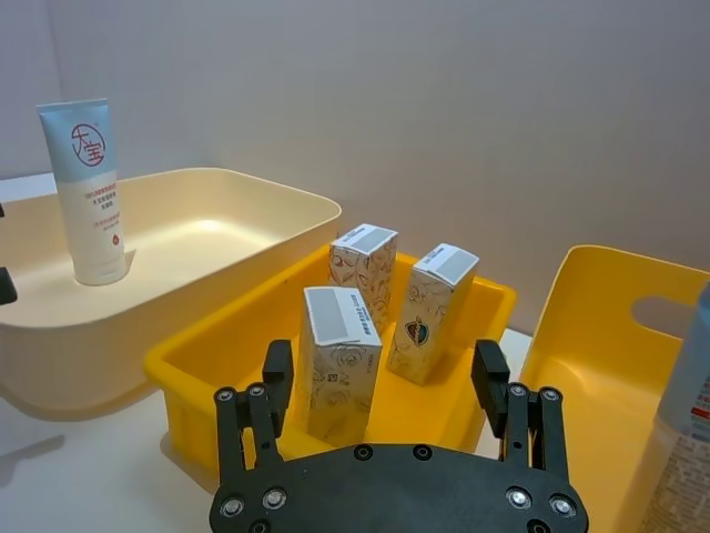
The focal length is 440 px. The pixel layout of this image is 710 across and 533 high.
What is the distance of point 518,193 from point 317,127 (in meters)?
0.24

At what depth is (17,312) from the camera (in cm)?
39.2

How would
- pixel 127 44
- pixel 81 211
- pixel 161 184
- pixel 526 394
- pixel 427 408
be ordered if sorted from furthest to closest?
pixel 127 44 → pixel 161 184 → pixel 81 211 → pixel 427 408 → pixel 526 394

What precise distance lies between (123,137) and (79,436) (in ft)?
1.84

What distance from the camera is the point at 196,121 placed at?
0.60 meters

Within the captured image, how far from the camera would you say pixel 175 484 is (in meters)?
0.26

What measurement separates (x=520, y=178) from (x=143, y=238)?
0.44m

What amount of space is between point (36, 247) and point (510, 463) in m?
0.50

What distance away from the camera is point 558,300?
0.36 m

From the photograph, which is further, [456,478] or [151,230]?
[151,230]

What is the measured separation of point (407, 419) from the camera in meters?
0.32

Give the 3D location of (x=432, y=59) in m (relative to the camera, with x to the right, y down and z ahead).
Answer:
(0.071, -0.194, 0.407)

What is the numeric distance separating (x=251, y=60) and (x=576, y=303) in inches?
17.46

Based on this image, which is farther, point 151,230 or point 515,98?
point 151,230

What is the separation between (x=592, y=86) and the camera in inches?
13.70

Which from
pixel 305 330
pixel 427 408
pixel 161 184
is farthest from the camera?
pixel 161 184

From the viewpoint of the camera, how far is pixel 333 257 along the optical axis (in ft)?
1.14

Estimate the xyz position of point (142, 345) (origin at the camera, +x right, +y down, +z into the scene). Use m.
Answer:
(-0.147, 0.055, 0.298)

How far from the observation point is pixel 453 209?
1.466 ft

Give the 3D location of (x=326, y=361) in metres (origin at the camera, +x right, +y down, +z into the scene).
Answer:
(-0.015, 0.049, 0.225)

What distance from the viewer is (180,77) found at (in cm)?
58.8

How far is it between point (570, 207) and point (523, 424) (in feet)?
1.00

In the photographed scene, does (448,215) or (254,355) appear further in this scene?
(448,215)
